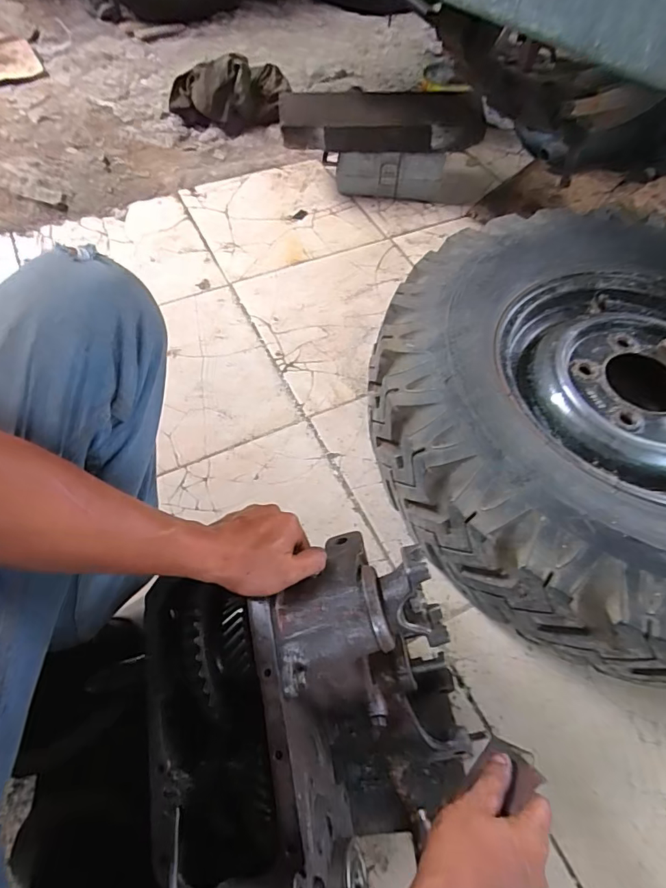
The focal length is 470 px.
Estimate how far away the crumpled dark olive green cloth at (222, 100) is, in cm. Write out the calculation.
Edge pixels: (170, 91), (290, 91)
True span ≈ 34.8 cm
Span in the image = 290 - 170 = 120 px
Depth = focal length × true span / span in the image = 470 × 34.8 / 120 = 136.3 cm
